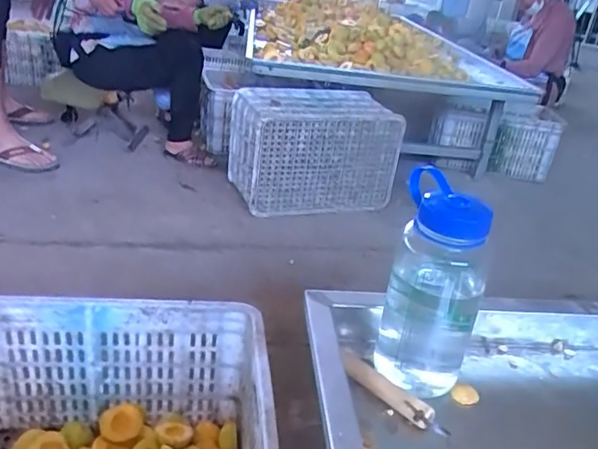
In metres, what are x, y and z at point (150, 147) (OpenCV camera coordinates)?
(-0.589, -0.307, 2.146)

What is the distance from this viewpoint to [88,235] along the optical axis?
1.538 meters

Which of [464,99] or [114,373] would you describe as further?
[464,99]

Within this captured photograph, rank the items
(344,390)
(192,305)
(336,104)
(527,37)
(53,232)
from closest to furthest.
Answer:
(344,390), (192,305), (53,232), (336,104), (527,37)

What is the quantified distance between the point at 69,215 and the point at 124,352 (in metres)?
0.885

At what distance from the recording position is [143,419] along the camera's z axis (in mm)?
925

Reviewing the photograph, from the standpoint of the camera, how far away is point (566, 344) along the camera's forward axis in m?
0.657

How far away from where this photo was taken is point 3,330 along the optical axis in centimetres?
83.2

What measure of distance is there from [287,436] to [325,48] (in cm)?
148.1

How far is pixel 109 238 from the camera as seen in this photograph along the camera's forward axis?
1532 mm

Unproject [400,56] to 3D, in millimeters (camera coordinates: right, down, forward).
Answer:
(381, -633, 2030)

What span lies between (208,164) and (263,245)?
59.7 centimetres

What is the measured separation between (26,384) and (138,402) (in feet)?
0.595

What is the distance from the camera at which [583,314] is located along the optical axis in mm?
632

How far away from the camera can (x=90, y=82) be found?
6.434 ft

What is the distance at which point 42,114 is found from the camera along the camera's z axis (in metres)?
2.216

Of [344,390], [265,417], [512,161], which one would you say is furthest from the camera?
[512,161]

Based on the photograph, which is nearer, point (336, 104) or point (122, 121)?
point (336, 104)

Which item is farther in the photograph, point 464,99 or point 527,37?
point 527,37

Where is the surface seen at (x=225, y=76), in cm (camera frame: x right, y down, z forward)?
(-31.9, -64.0, 233.0)

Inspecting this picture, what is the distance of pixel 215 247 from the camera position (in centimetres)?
155.6

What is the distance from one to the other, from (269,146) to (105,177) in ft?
2.157

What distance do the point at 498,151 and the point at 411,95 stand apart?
0.455 meters
